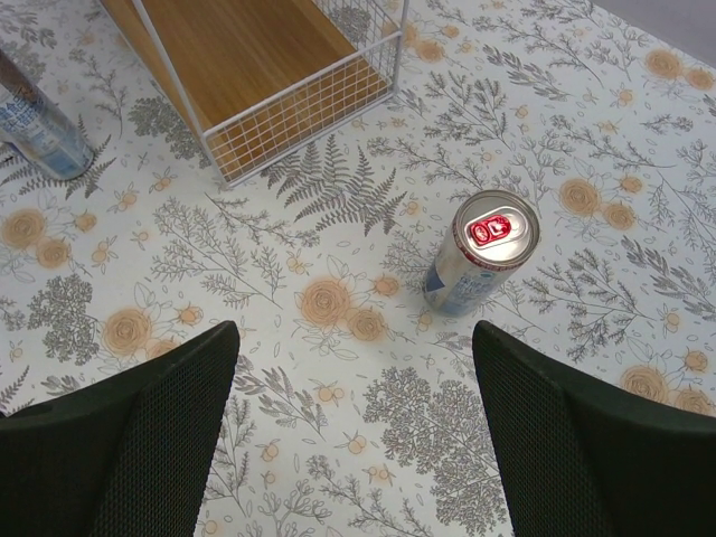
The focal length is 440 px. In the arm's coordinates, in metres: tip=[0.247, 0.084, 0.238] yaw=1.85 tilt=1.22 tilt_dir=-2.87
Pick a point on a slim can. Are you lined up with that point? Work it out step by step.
Slim can: pixel (36, 129)
Spot straight below the gripper: (353, 390)
Error right in the image ≈ -0.260 m
Error up in the image ≈ 0.198 m
Image right, in the arm's axes = (cos(yaw), sin(yaw)) = (cos(1.85), sin(1.85)) = (-0.276, 0.961)
Image up, in the arm's axes = (-sin(yaw), cos(yaw)) = (-0.961, -0.276)
Move = error right × image right + error up × image up = -0.260 × (-0.276, 0.961) + 0.198 × (-0.961, -0.276) = (-0.119, -0.305) m
Goal = tip + move = (0.247, 0.084) + (-0.119, -0.305) = (0.128, -0.221) m
Distance to move = √((-0.119)² + (-0.305)²) = 0.327 m
Lined up (within 0.02 m)? 0.327 ≥ 0.02, so no
